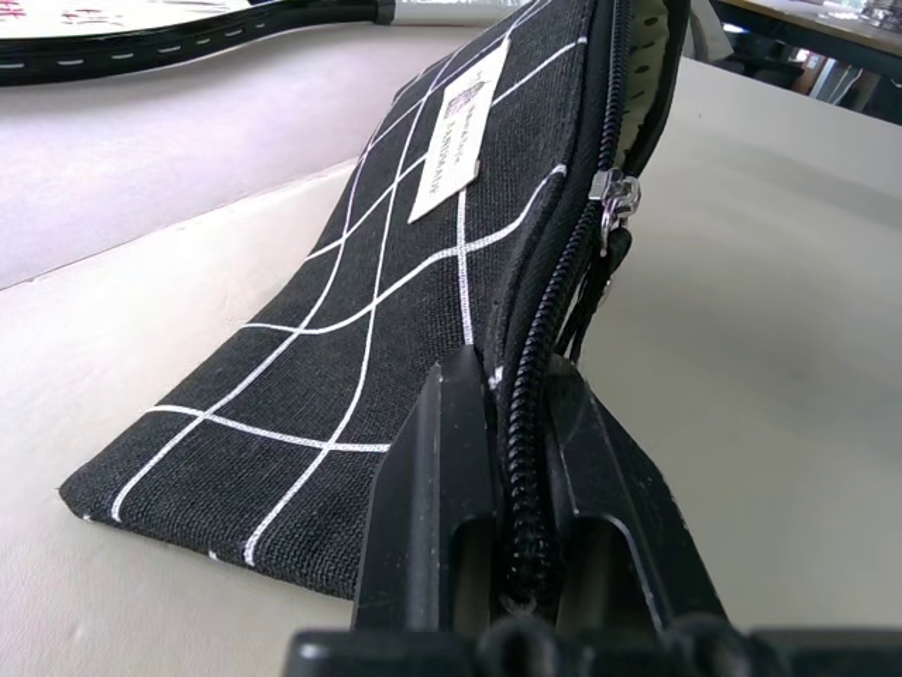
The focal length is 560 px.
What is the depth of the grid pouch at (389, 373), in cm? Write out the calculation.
Real span: about 14.9 cm
Edges: (229, 562), (684, 29)
Span in the image = sqrt((684 - 229)^2 + (562 - 29)^2) = 701 px
Depth = focal length * real span / span in the image = 560 * 14.9 / 701 = 11.9 cm
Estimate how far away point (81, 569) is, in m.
0.107
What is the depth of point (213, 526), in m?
0.112
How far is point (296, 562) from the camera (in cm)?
10.7
